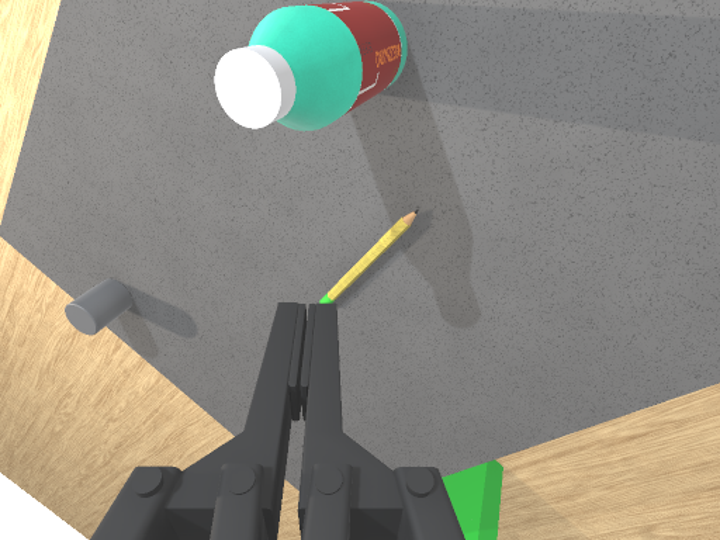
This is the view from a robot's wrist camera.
How far away from the viewer does the pencil at [370, 258] sit, in cm? A rough figure will do. Don't use digits.
Thirty-seven centimetres

Of the two, the cylinder at [99, 307] and the bottle at [311, 65], which one is farther back?
The cylinder

what is distance of the spot at [405, 158] to the camera
I need it in cm. A rough figure will do. Don't use digits.
Thirty-three centimetres

